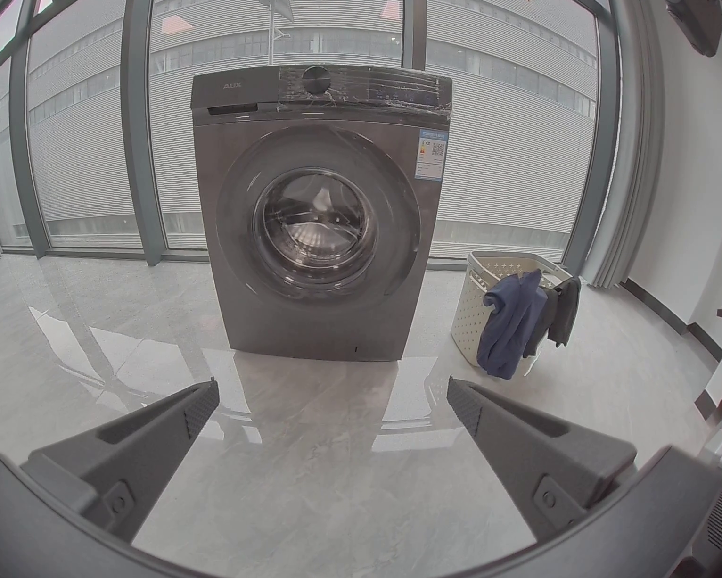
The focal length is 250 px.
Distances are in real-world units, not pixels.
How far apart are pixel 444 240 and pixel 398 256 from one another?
3.212 feet

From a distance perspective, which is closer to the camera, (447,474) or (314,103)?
(314,103)

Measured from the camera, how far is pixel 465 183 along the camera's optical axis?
50.92 inches

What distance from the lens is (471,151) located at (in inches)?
47.12

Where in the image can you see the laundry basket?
(480, 295)

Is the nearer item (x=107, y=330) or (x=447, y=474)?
(x=447, y=474)

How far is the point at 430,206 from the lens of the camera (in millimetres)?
551

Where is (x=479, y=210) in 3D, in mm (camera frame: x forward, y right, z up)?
(1396, 738, 459)

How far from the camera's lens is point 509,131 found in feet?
3.758

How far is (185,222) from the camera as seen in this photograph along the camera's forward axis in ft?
3.993

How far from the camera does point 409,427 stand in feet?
2.107

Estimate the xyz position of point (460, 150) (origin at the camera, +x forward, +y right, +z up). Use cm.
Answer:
(118.9, 57.0, 74.4)

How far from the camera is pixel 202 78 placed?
34.3cm

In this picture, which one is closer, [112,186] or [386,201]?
[386,201]

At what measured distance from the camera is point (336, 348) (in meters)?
0.776

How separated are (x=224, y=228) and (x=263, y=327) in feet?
1.096

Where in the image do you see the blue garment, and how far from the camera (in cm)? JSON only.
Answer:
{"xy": [511, 323], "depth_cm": 65.7}

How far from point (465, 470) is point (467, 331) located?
1.506 feet

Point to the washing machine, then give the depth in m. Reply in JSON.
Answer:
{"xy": [318, 221], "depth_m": 0.561}

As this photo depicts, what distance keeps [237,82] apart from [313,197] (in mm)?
309
